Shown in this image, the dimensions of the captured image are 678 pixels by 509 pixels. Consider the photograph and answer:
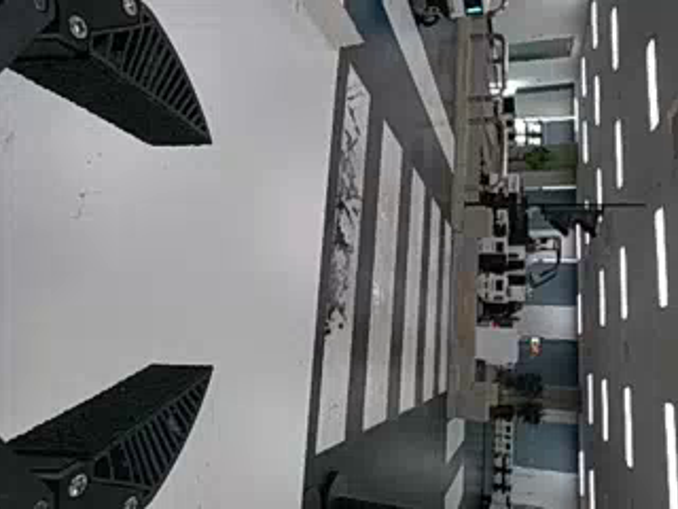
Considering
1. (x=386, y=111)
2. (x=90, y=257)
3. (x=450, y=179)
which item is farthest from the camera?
(x=450, y=179)

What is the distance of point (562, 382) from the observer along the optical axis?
13.370 m

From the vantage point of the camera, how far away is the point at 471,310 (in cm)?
739.4

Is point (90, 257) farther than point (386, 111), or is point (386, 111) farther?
point (386, 111)

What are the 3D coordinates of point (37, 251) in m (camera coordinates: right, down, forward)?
(-0.186, -0.002, 0.296)

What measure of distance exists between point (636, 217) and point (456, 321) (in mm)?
3275

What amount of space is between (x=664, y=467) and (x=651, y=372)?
1210mm

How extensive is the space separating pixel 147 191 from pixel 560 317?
15.011 meters

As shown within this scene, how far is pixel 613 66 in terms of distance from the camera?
27.046 feet

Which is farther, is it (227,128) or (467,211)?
(467,211)

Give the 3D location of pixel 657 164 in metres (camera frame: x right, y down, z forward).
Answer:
(4.181, -1.184, 5.704)

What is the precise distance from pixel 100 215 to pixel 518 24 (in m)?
13.011

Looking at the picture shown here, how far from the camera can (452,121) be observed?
649.9 centimetres

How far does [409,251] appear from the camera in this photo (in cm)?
424.9

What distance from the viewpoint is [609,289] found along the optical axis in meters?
8.997

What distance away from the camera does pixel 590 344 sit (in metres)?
11.286

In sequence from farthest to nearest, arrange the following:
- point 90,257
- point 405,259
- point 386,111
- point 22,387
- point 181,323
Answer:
point 405,259
point 386,111
point 181,323
point 90,257
point 22,387

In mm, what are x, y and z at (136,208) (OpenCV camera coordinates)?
(-156, -35, 368)

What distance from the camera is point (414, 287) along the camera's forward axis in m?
4.377

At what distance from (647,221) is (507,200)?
2.778 meters

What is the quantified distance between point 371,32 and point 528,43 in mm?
10168

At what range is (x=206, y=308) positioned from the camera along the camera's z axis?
1.456ft
